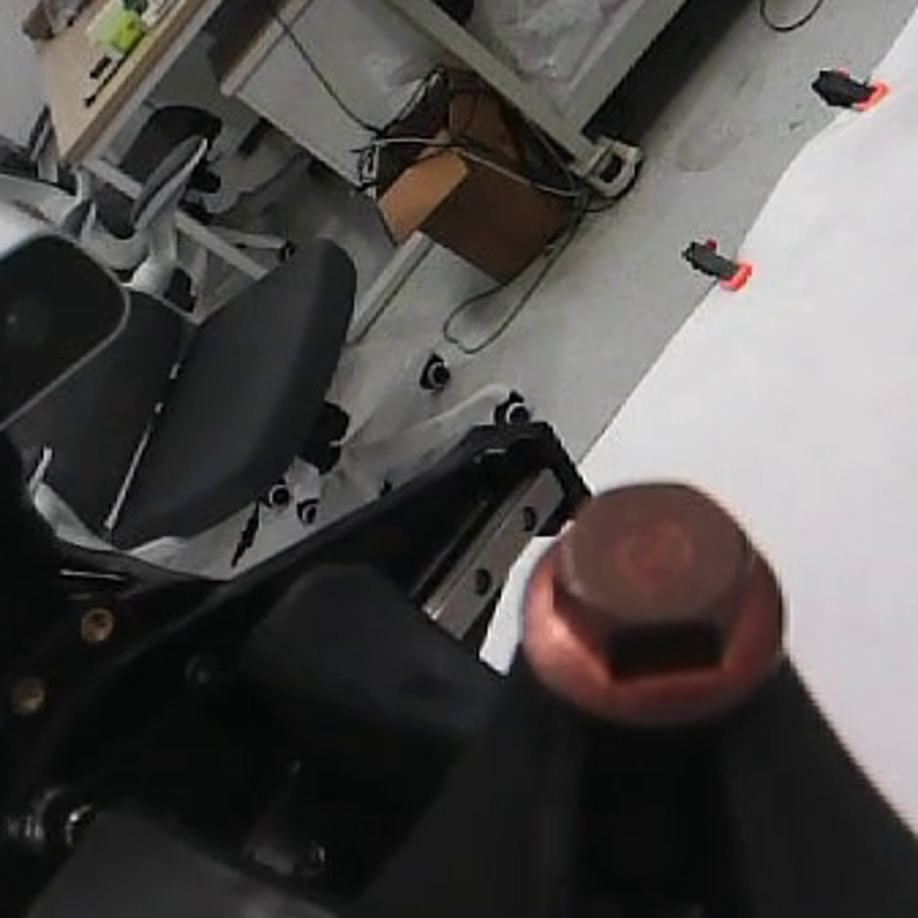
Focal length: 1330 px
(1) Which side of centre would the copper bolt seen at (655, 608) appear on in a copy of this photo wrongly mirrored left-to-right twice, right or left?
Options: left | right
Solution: right
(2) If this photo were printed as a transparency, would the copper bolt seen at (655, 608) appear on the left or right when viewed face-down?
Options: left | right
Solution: left
